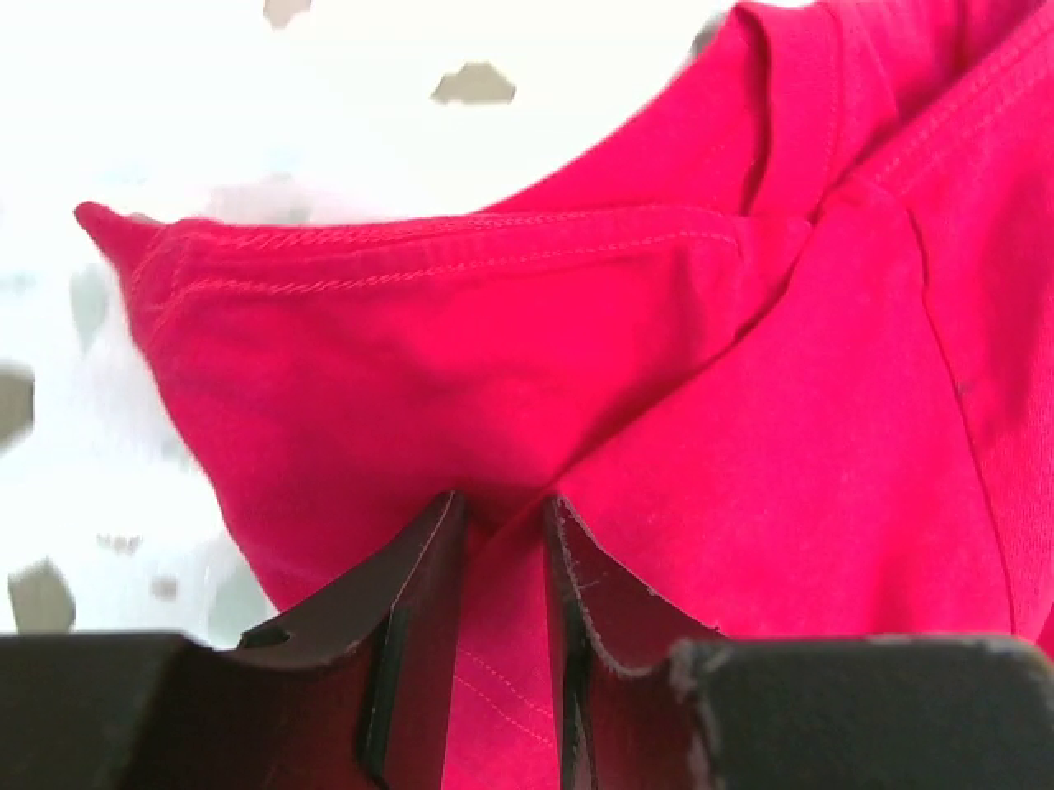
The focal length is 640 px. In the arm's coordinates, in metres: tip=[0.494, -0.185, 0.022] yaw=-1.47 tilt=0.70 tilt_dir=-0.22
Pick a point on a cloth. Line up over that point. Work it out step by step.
Cloth: at (755, 333)
Where the gripper would land: (501, 504)
Offset right in the picture ≈ 0.063 m
Offset up in the picture ≈ 0.040 m
Picture right, in the arm's axes = (cos(yaw), sin(yaw)) = (cos(-1.47), sin(-1.47)) = (0.101, -0.995)
Picture up, in the arm's axes = (-sin(yaw), cos(yaw)) = (0.995, 0.101)
Move = offset right × picture right + offset up × picture up = 0.063 × (0.101, -0.995) + 0.040 × (0.995, 0.101) = (0.046, -0.059) m
New position = tip + move = (0.494, -0.185) + (0.046, -0.059) = (0.540, -0.244) m
Distance to move = √(0.046² + (-0.059)²) = 0.075 m
Already lined up (within 0.02 m)? 0.075 ≥ 0.02, so no
